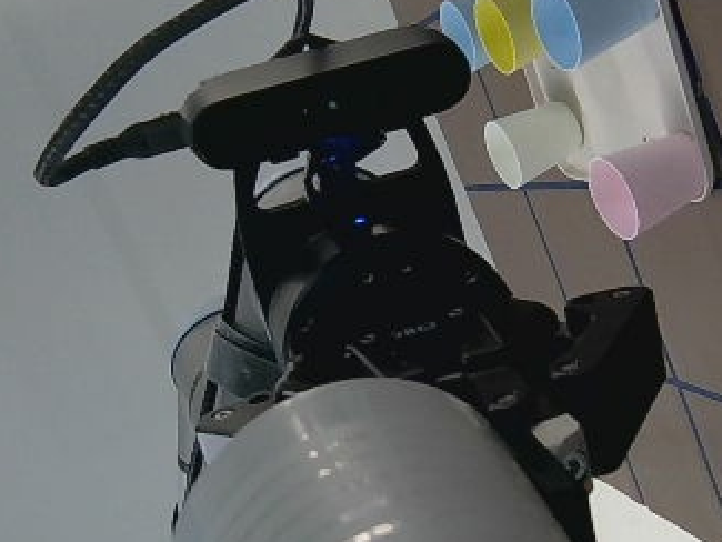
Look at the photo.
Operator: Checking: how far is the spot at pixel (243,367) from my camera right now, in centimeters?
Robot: 44.0 cm
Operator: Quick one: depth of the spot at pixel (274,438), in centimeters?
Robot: 17.2 cm
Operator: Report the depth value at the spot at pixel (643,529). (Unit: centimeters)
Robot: 144.1 cm
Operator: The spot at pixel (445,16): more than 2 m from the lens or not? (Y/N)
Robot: N
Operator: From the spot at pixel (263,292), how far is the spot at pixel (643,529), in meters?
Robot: 1.228 m
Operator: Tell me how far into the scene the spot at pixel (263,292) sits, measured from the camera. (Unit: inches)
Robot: 13.8 in
